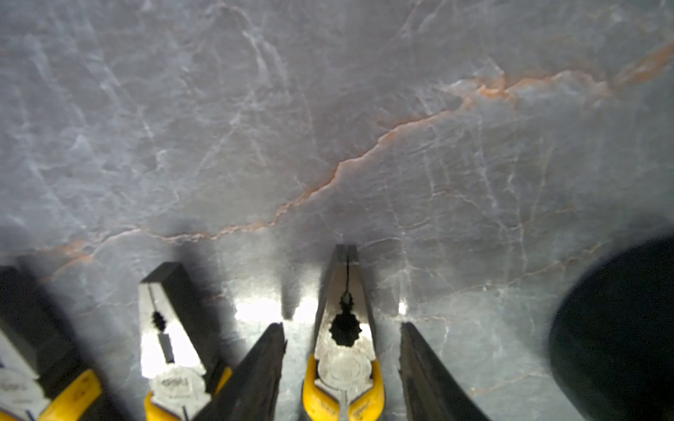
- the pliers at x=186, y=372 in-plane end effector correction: 0.059 metres left; 0.007 metres down
